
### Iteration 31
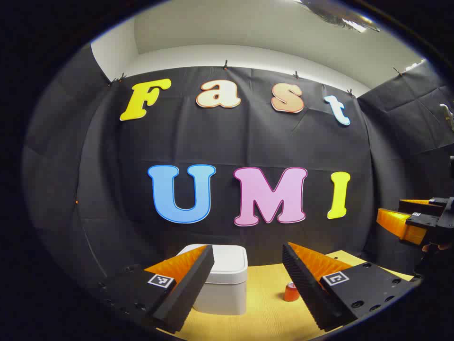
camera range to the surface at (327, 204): 0.656 m
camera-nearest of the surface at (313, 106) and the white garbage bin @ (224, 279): the white garbage bin @ (224, 279)
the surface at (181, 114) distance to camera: 0.720 m

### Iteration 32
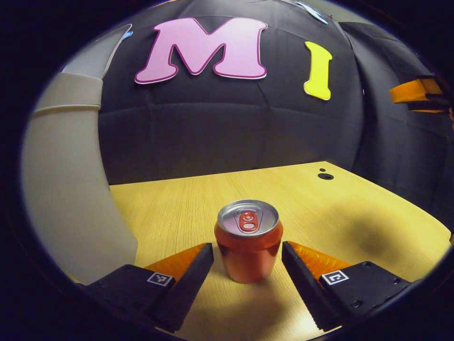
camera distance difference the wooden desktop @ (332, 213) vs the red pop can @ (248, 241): 0.159 m
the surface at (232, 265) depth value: 0.123 m
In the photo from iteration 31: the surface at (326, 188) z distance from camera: 0.662 m
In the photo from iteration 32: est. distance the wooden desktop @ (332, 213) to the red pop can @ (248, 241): 0.272 m

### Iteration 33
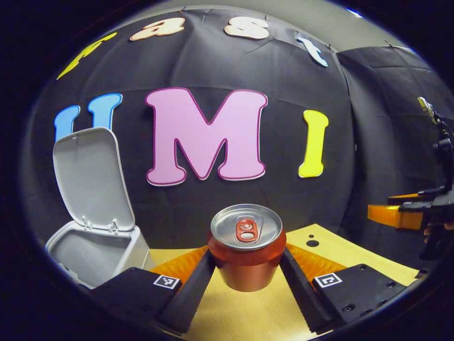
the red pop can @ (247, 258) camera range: 0.086 m

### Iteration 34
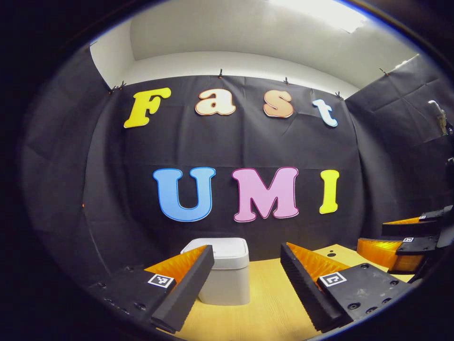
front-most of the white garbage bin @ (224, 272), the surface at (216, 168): the white garbage bin @ (224, 272)
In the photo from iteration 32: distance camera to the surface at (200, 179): 0.453 m
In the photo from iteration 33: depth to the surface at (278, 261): 0.096 m
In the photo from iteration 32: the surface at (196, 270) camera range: 0.092 m
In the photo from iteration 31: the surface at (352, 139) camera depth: 0.674 m
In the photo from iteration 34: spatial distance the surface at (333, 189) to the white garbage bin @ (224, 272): 0.806 m
